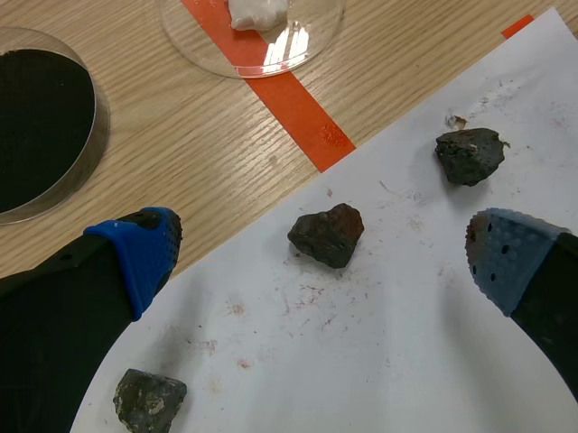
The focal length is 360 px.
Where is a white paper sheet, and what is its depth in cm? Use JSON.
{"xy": [406, 343], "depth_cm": 13.9}
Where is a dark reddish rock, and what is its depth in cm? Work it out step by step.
Pixel: (327, 234)
Edge pixels: (300, 216), (356, 244)
Span in pixels = √((356 - 300)² + (244 - 216)²) = 63 px
True span ≈ 2.4 cm
Distance from the camera = focal length · true span / span in pixels = 360 · 2.4 / 63 = 13.7 cm
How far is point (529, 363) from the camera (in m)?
0.137
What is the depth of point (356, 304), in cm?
14.2
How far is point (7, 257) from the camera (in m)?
0.147
